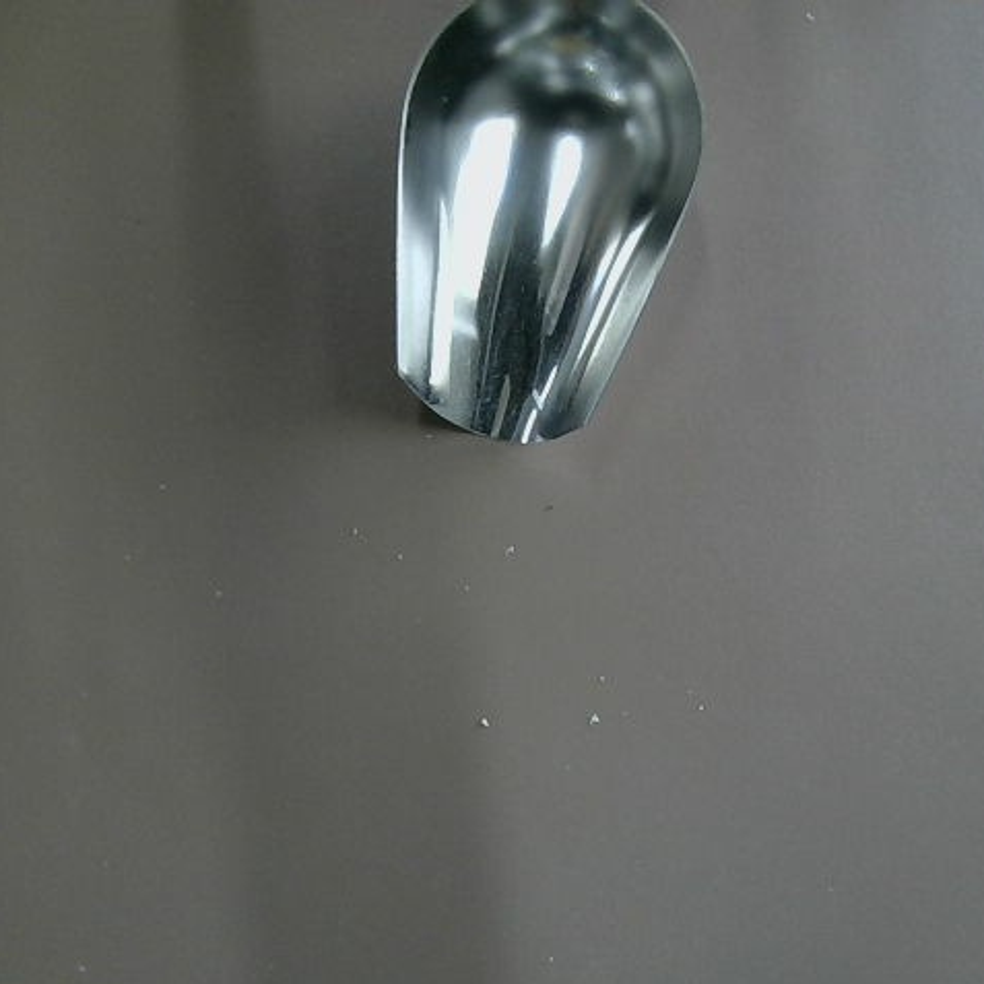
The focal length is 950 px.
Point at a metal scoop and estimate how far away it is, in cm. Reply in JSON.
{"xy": [541, 227], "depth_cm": 31.5}
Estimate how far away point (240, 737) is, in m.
0.342
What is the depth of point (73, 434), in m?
0.345
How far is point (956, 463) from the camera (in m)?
0.337
